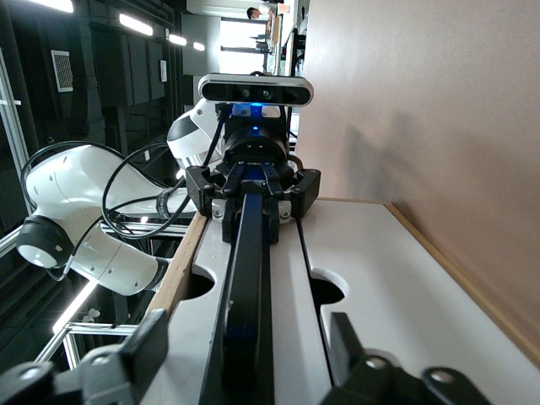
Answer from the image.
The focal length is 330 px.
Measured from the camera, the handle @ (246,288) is 15 centimeters away.
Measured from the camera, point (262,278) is 21 centimeters away.
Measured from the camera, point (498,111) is 21 centimeters away.
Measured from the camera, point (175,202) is 49 centimeters away.
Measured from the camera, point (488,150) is 22 centimeters away.
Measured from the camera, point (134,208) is 49 centimeters away.
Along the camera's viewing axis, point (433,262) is 24 centimeters out.
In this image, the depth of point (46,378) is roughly 10 centimeters.
